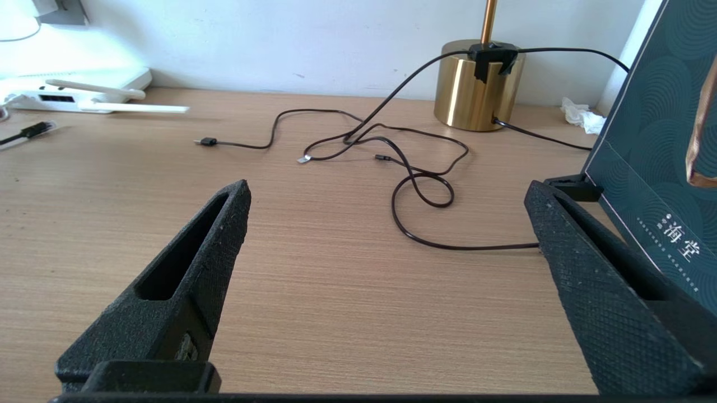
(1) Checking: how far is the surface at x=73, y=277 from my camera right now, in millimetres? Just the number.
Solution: 311
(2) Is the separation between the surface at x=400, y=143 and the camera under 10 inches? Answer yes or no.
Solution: no
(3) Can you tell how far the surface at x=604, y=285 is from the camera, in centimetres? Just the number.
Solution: 8.0
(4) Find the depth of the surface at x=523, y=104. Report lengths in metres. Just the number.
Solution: 0.618
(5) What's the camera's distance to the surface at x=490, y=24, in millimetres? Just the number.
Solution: 488
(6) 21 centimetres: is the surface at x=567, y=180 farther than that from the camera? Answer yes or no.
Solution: yes
